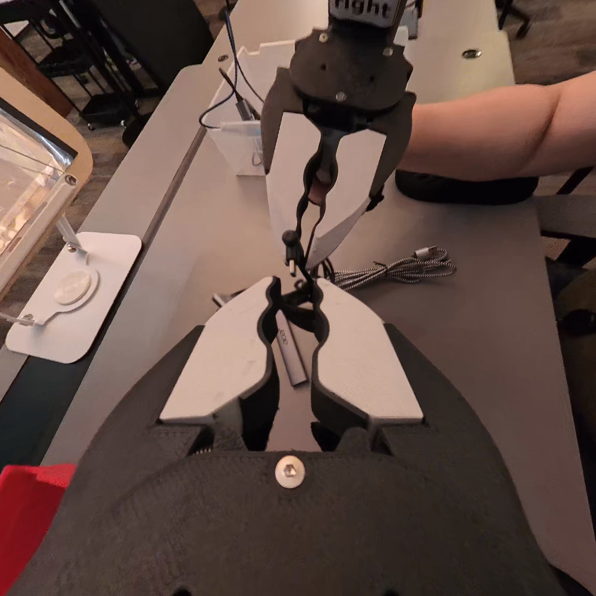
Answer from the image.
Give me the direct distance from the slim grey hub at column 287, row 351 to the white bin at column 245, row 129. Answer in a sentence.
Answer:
The estimated distance from the white bin at column 245, row 129 to the slim grey hub at column 287, row 351 is 32.8 centimetres.
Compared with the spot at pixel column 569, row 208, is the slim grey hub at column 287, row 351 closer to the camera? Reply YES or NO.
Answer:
YES
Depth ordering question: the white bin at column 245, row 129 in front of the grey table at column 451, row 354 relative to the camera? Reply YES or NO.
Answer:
NO
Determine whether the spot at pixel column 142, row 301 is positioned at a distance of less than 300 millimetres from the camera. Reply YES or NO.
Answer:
NO
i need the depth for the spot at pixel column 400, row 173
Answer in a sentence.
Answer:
The distance from the camera to the spot at pixel column 400, row 173 is 38.5 centimetres.
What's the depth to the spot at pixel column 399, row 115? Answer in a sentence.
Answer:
From the lens, the spot at pixel column 399, row 115 is about 15.2 centimetres away.
